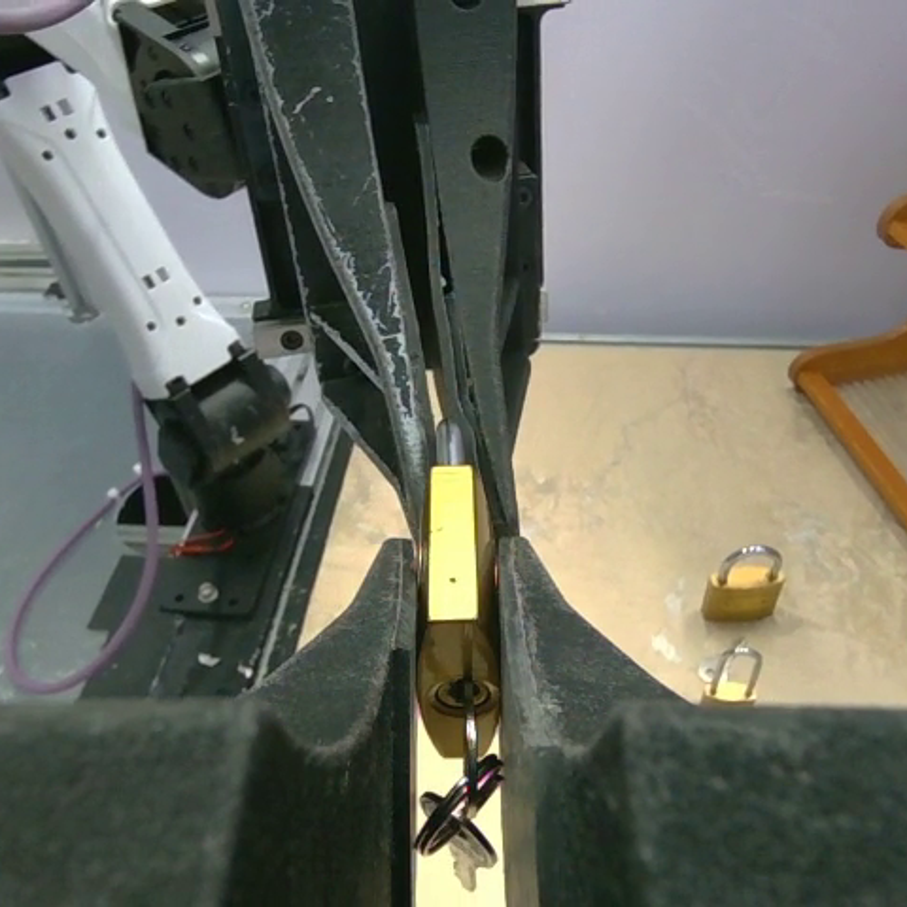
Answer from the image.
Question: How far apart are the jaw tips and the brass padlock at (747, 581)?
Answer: Approximately 42.6 cm

